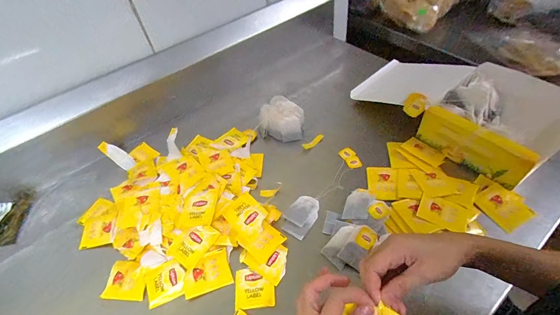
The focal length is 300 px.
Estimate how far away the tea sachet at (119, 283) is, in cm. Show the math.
Opposite edges: (99, 295), (143, 295)
Real size ~ 6.9 cm
Size in the image = 143 - 99 = 44 px
Depth = focal length * real size / size in the image = 300 * 6.9 / 44 = 47.0 cm
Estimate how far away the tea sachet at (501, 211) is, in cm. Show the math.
Opposite edges: (484, 189), (524, 224)
Real size ~ 8.5 cm
Size in the image = sqrt((524 - 484)**2 + (224 - 189)**2) = 53 px
Depth = focal length * real size / size in the image = 300 * 8.5 / 53 = 48.1 cm
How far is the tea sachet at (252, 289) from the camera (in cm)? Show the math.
Opposite edges: (248, 269), (248, 309)
Real size ~ 6.0 cm
Size in the image = 309 - 269 = 40 px
Depth = focal length * real size / size in the image = 300 * 6.0 / 40 = 45.0 cm
